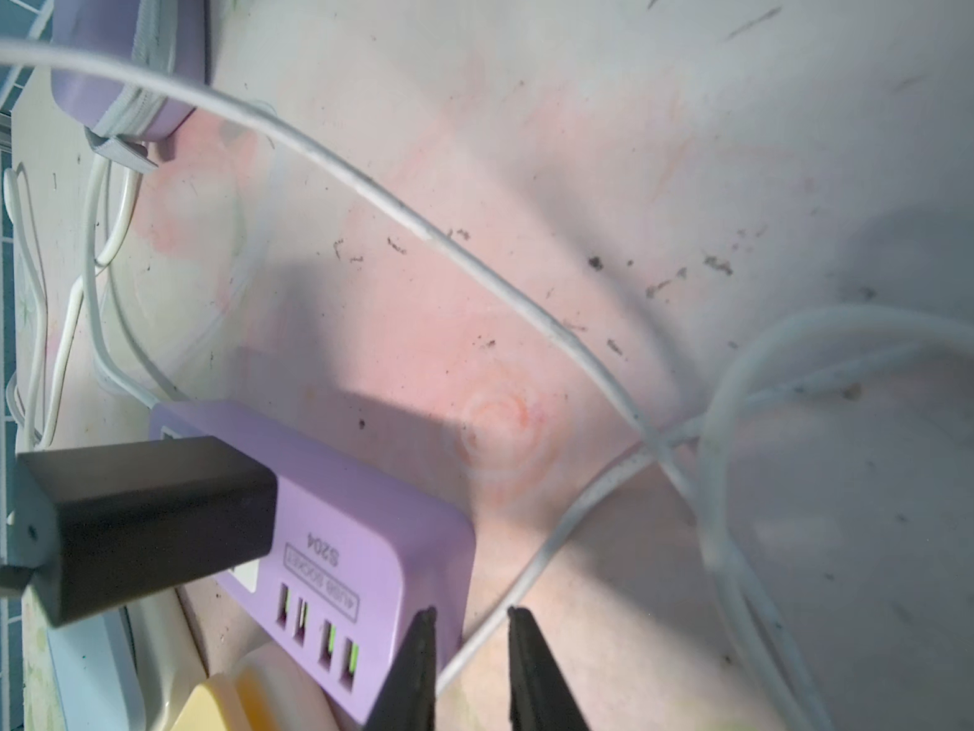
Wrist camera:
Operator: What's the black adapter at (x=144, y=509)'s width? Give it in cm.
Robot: I'd estimate 4.1 cm.
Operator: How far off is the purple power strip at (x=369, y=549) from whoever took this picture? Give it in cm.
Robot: Close to 10.9 cm.
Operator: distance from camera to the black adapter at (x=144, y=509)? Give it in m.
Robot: Approximately 0.103 m.
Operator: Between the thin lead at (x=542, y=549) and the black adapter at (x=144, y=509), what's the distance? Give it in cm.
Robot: Best guess: 10.2 cm.
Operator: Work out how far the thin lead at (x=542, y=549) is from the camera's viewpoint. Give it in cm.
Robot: 11.4 cm or so.
